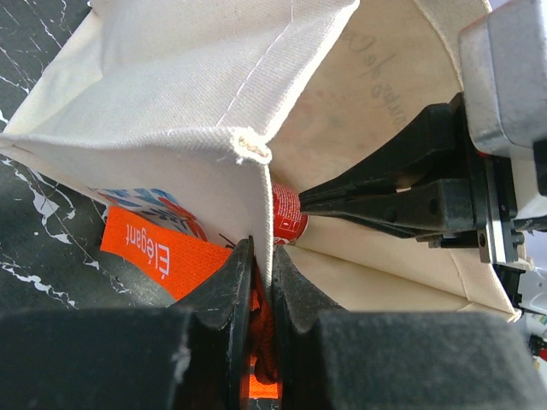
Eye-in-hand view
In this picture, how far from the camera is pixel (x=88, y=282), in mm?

The depth is 288 mm.

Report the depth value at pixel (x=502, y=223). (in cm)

Close to 13.8 cm.

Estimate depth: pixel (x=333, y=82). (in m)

I'd estimate 0.261 m.

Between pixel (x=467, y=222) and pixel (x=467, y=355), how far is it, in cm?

That's roughly 12.5 cm.

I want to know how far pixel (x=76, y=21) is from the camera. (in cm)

28.0 cm, roughly.

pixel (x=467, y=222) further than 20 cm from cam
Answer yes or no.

No.

